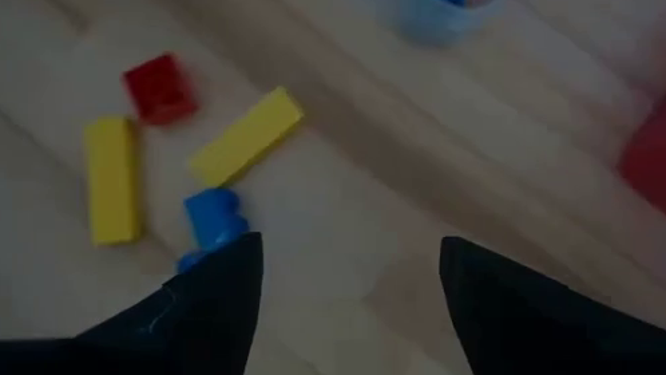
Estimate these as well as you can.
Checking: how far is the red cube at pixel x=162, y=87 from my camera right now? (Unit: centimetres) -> 24.5 centimetres
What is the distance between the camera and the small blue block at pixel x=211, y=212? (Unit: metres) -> 0.231 metres
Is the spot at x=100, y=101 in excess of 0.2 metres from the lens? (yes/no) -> yes
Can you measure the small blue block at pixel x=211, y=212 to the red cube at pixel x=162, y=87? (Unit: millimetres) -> 79 millimetres
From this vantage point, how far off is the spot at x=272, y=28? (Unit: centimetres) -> 26.9 centimetres
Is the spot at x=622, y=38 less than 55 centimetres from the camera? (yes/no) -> yes
